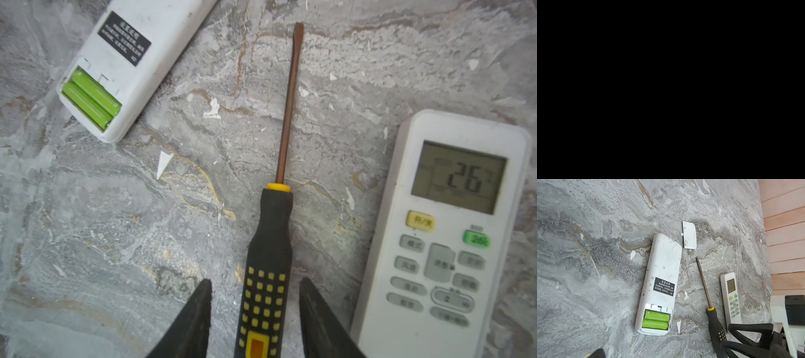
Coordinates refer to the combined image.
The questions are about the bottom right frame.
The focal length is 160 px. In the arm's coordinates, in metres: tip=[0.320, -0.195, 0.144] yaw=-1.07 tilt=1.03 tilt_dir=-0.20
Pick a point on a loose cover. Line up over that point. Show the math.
Loose cover: at (689, 234)
Where the gripper would land: (597, 334)
Error right in the image ≈ 0.141 m
Error up in the image ≈ 0.149 m
Image right, in the arm's axes = (cos(yaw), sin(yaw)) = (cos(-1.07), sin(-1.07)) = (0.480, -0.877)
Image up, in the arm's axes = (-sin(yaw), cos(yaw)) = (0.877, 0.480)
Move = error right × image right + error up × image up = 0.141 × (0.480, -0.877) + 0.149 × (0.877, 0.480) = (0.198, -0.052) m
New position = tip + move = (0.320, -0.195) + (0.198, -0.052) = (0.518, -0.247) m
Distance to move = √(0.198² + (-0.052)²) = 0.205 m
Lined up before moving (within 0.02 m)? 0.205 ≥ 0.02, so no
